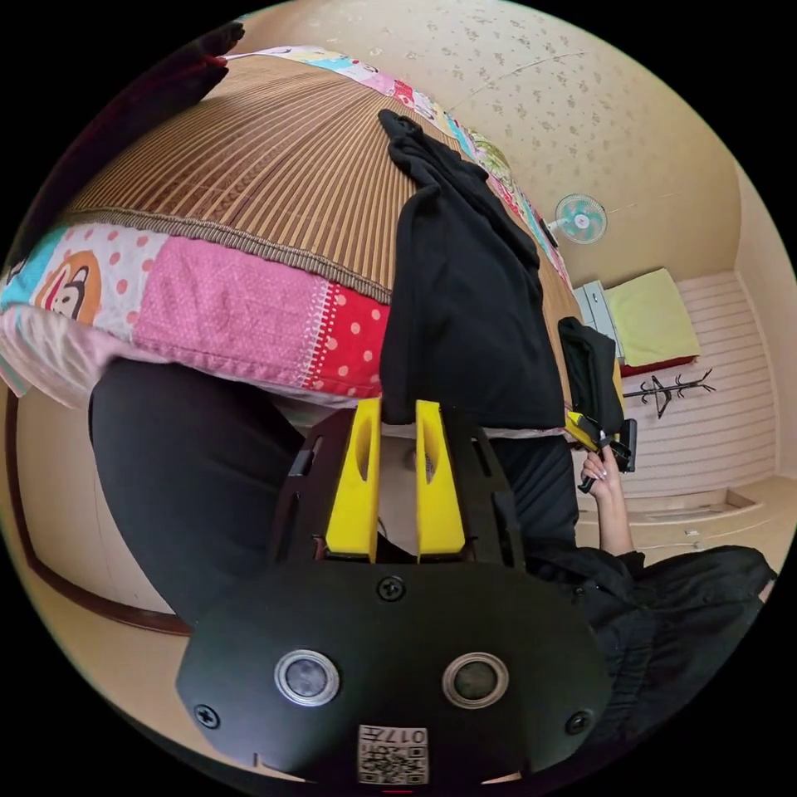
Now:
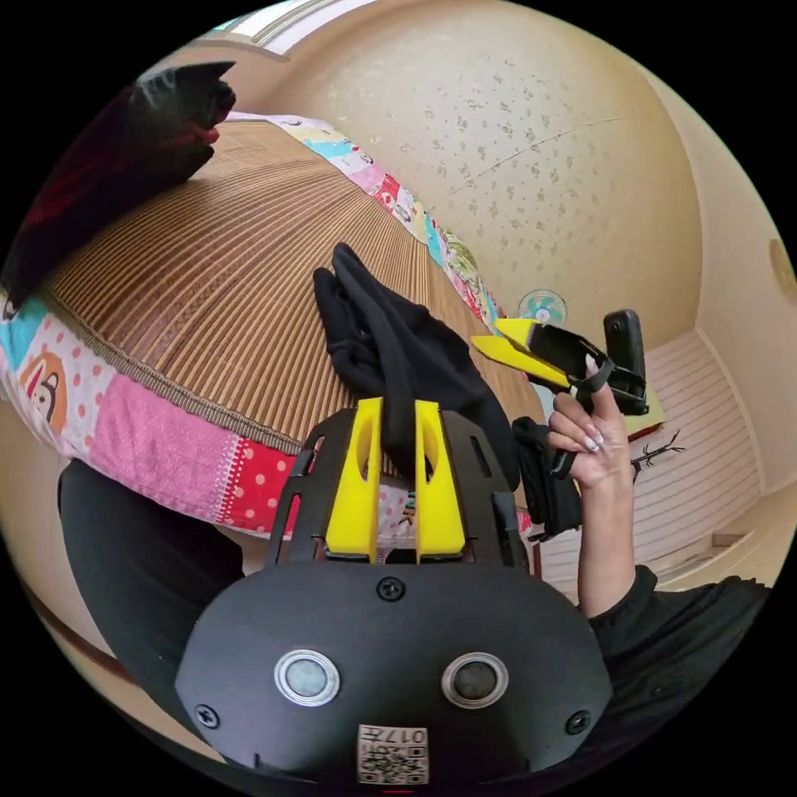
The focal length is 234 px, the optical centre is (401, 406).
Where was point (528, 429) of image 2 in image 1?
[574, 329]
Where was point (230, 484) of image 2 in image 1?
[322, 334]
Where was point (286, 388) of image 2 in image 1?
[368, 241]
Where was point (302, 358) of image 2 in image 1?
[376, 217]
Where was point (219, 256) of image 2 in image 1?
[266, 138]
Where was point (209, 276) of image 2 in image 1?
[261, 152]
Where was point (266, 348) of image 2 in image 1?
[340, 205]
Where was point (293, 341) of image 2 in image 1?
[364, 202]
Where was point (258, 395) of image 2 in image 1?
[342, 244]
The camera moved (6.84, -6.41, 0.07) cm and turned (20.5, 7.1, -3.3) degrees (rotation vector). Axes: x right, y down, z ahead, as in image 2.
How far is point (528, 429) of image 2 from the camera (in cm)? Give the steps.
Same point in image 1: (574, 329)
Lens distortion: too large to triangulate
Depth by eye: about 77.7 cm
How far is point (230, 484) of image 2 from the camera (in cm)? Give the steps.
Same point in image 1: (322, 334)
Lens distortion: too large to triangulate
Depth by eye: about 16.2 cm
